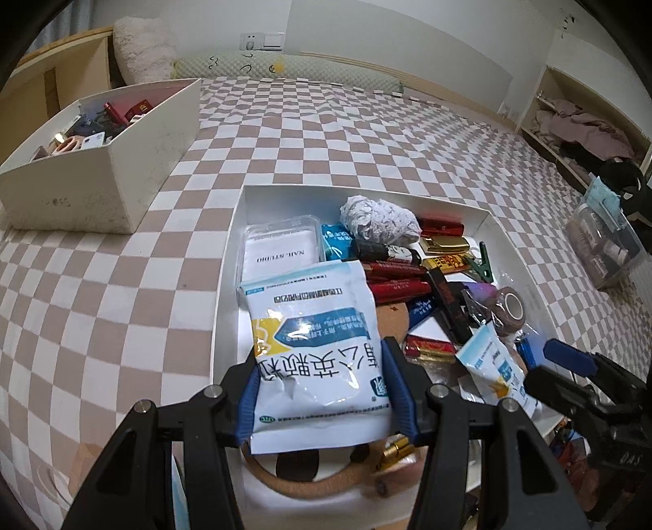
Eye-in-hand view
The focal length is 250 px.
How far do you reckon the surface at 333,374 is from the surface at 414,343? Use metres. Answer in JSON. -> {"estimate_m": 0.110}
How far do you reckon the surface at 116,230 is from the surface at 281,135? Use metres. Answer in JSON. -> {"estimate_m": 0.309}
Of the surface at 281,135 and the surface at 414,343, which one is farther from the camera? Answer in JSON. -> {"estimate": "surface at 281,135"}
